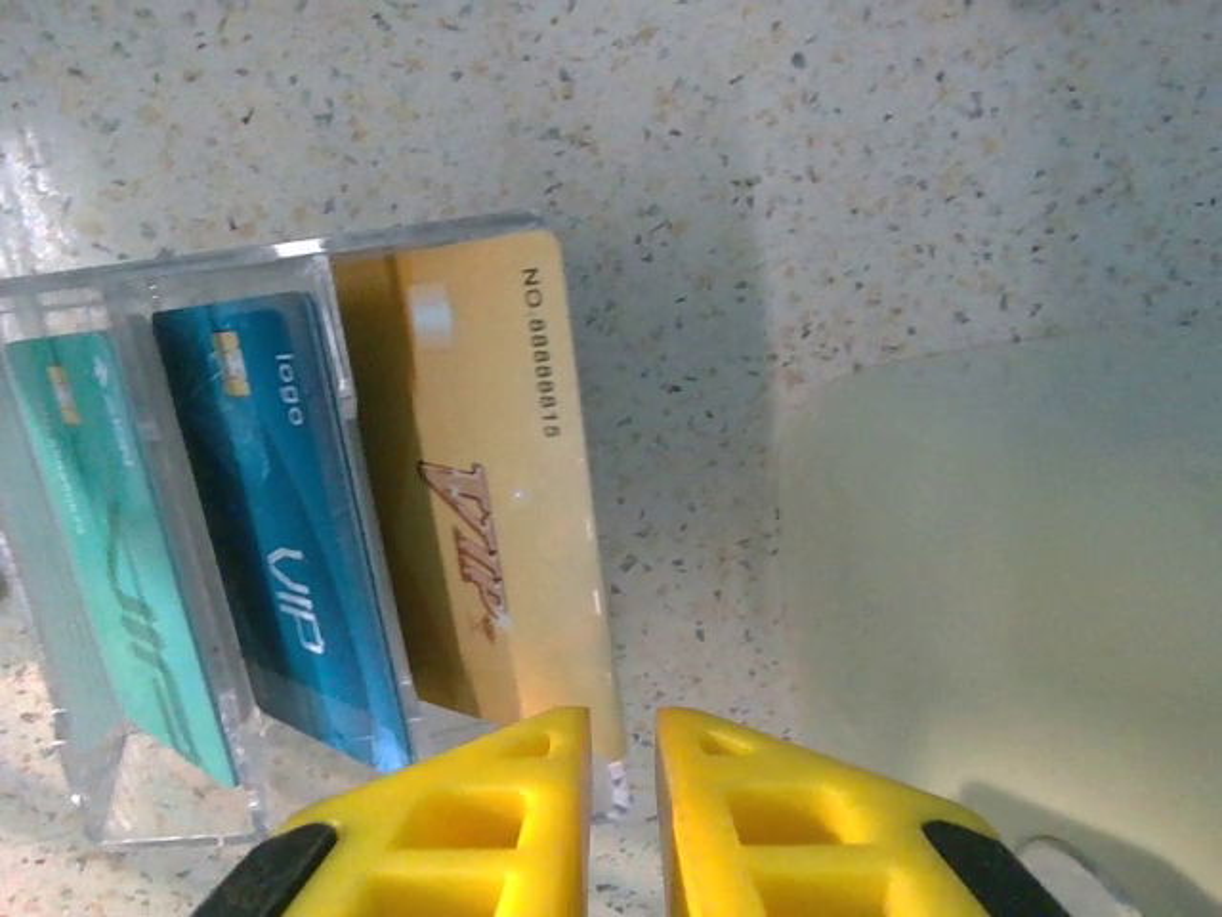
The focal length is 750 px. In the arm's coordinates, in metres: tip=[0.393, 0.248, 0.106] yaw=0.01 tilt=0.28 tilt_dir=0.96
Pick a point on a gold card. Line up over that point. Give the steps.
Gold card: pixel (487, 497)
Going straight down, the gripper lands at: (594, 637)
Gap right in the picture ≈ -0.016 m
Gap up in the picture ≈ 0.022 m
Picture right, in the arm's axes = (cos(yaw), sin(yaw)) = (cos(0.01), sin(0.01)) = (1.000, 0.010)
Picture up, in the arm's axes = (-sin(yaw), cos(yaw)) = (-0.010, 1.000)
Move = gap right * picture right + gap up * picture up = -0.016 * (1.000, 0.010) + 0.022 * (-0.010, 1.000) = (-0.016, 0.022) m
Goal = tip + move = (0.393, 0.248) + (-0.016, 0.022) = (0.377, 0.270) m
Distance to move = sqrt((-0.016)^2 + 0.022^2) = 0.027 m
Lined up already (within 0.02 m)? 0.027 >= 0.02, so no
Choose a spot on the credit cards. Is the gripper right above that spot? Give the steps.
Credit cards: pixel (287, 516)
Going straight down, the gripper lands at: (594, 637)
Gap right in the picture ≈ -0.050 m
Gap up in the picture ≈ 0.017 m
Picture right, in the arm's axes = (cos(yaw), sin(yaw)) = (cos(0.01), sin(0.01)) = (1.000, 0.010)
Picture up, in the arm's axes = (-sin(yaw), cos(yaw)) = (-0.010, 1.000)
Move = gap right * picture right + gap up * picture up = -0.050 * (1.000, 0.010) + 0.017 * (-0.010, 1.000) = (-0.050, 0.017) m
Goal = tip + move = (0.393, 0.248) + (-0.050, 0.017) = (0.343, 0.265) m
Distance to move = sqrt((-0.050)^2 + 0.017^2) = 0.053 m
Lined up (within 0.02 m)? 0.053 >= 0.02, so no
